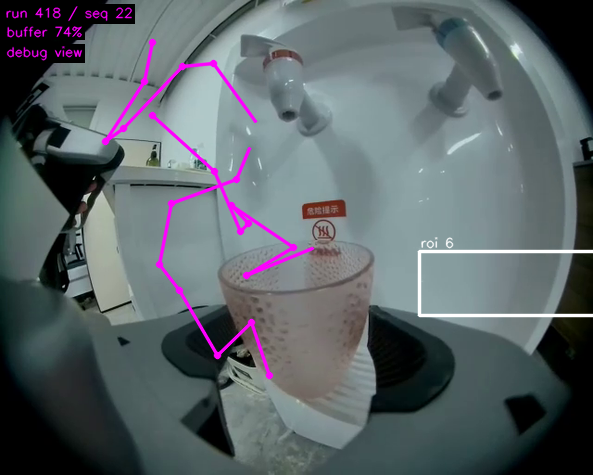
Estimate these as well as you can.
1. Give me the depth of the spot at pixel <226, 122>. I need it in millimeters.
The spot at pixel <226, 122> appears at a camera distance of 105 millimetres.
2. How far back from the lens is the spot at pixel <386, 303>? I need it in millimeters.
The estimated depth of the spot at pixel <386, 303> from the camera is 88 millimetres.
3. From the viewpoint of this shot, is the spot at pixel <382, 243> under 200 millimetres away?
yep
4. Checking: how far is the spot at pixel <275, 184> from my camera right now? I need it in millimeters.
The range from the camera to the spot at pixel <275, 184> is 118 millimetres.
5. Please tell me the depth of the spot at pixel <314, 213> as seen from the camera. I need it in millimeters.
As far as I can tell, the spot at pixel <314, 213> is 106 millimetres from the camera.
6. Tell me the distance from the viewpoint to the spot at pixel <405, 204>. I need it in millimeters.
In camera coordinates, the spot at pixel <405, 204> has a depth of 75 millimetres.
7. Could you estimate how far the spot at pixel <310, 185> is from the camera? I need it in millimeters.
From where the picture was taken, the spot at pixel <310, 185> is about 104 millimetres away.
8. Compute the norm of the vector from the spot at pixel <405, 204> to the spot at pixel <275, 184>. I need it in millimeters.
Measured in 3D, the distance from the spot at pixel <405, 204> to the spot at pixel <275, 184> is 102 millimetres.
